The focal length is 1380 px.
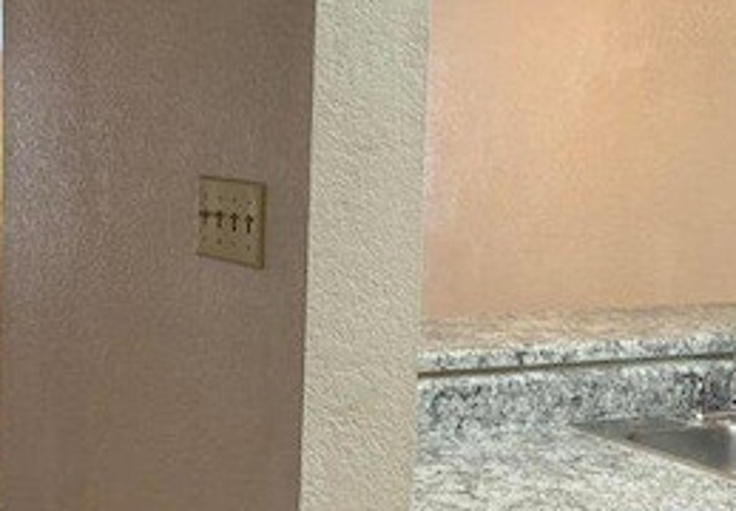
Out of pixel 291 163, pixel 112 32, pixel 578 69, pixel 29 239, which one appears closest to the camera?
pixel 291 163

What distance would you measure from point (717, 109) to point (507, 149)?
101cm

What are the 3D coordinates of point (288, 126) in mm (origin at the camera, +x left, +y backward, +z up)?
(93, -1595, 151)

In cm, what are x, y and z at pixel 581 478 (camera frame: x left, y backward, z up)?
(-33, -218, -35)

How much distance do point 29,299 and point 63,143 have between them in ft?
1.09

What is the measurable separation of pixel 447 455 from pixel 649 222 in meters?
2.27

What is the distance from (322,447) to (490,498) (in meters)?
0.50

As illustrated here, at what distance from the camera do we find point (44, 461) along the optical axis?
2.39m

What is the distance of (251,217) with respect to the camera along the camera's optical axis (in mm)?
1666

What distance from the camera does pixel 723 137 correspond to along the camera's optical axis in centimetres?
412

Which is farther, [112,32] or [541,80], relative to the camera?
[541,80]

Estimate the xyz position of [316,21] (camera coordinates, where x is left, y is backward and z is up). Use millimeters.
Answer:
(58, -1541, 264)

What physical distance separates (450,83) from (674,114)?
3.76ft

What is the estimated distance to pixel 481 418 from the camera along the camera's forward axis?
2.47m

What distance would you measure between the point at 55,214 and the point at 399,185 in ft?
2.85

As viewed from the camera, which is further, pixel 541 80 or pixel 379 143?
pixel 541 80

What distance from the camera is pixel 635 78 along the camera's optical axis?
14.5 ft

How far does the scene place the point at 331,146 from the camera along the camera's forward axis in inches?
61.8

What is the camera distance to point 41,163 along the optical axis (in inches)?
92.1

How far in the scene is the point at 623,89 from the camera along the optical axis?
446 centimetres

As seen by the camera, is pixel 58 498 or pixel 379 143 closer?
pixel 379 143

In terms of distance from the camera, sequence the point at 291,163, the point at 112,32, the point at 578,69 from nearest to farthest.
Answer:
the point at 291,163, the point at 112,32, the point at 578,69

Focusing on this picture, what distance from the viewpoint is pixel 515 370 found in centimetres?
250
